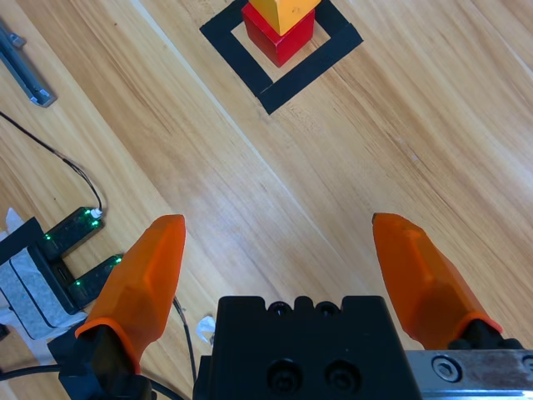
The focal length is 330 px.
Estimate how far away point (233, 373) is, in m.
0.07
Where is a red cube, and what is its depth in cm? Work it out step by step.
Location: (278, 47)
Edges: (247, 33), (310, 39)
Apparent size = √((310 − 247)² + (39 − 33)²) = 63 px
Actual size ≈ 5.2 cm
Distance from the camera = focal length × actual size / apparent size = 330 × 5.2 / 63 = 27.2 cm
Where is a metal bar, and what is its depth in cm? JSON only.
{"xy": [448, 374], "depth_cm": 7.3}
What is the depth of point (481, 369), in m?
0.07
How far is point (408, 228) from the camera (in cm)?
12.0
